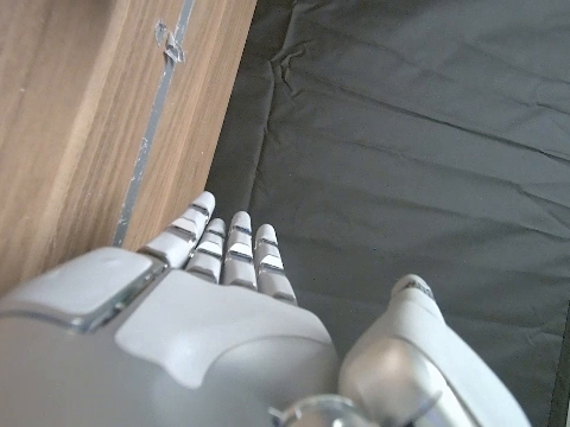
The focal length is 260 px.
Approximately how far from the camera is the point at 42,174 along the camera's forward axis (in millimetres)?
129

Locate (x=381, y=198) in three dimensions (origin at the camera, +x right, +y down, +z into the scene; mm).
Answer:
(200, -28, 552)

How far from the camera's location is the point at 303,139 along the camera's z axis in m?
0.535

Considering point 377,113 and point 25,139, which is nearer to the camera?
point 25,139

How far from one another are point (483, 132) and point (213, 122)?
0.575m

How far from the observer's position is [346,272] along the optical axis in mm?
534

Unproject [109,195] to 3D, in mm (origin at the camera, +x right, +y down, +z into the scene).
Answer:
(-129, -12, 191)

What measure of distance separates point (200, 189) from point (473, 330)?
0.625 m

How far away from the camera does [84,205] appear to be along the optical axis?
0.166 metres

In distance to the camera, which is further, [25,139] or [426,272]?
[426,272]

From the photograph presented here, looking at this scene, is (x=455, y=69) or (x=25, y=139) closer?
(x=25, y=139)

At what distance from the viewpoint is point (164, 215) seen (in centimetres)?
31.1

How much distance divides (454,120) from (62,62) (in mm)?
668

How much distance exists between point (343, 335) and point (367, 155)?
0.342 m

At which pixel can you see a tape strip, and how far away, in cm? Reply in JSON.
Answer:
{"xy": [151, 131], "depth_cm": 23.1}

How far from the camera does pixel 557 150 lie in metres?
0.617

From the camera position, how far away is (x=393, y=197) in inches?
21.88

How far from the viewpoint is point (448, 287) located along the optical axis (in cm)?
56.5
